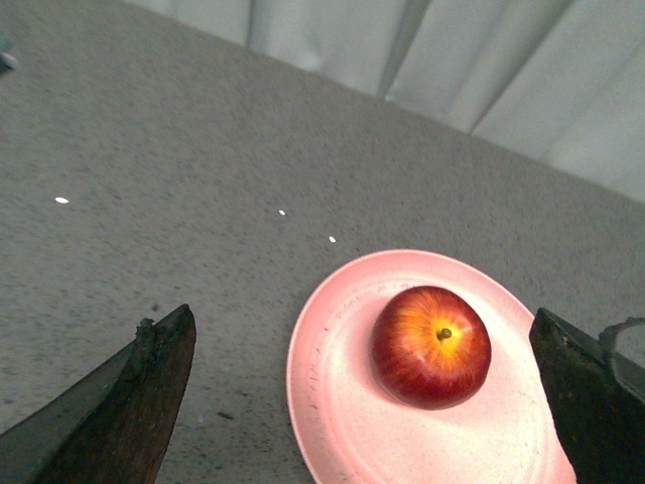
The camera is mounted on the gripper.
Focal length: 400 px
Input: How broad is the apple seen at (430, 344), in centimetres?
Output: 7.4 cm
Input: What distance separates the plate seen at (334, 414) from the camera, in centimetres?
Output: 27.2 cm
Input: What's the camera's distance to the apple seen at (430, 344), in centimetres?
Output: 24.6 cm
